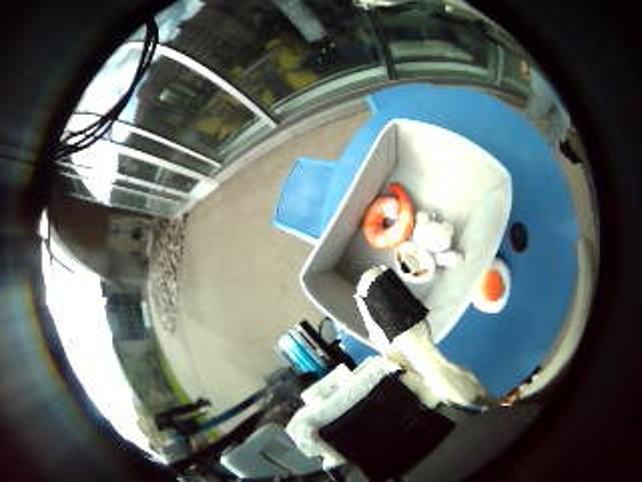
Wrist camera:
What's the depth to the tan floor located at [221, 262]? 78.1 inches.
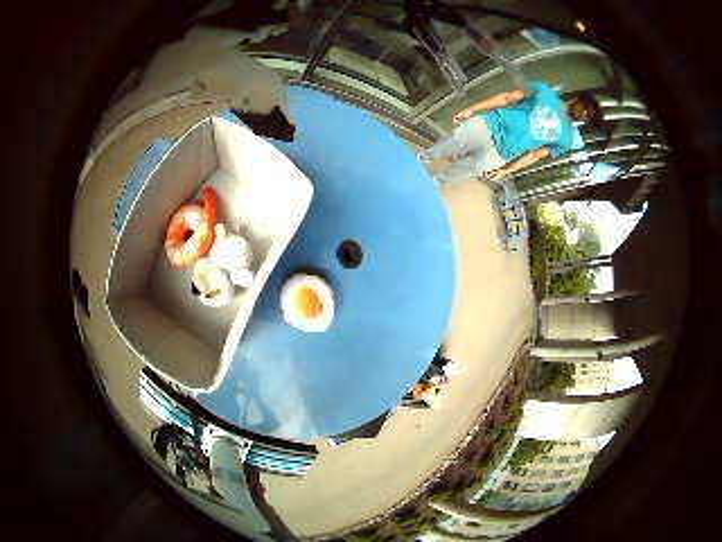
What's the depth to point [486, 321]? 103.8 inches.
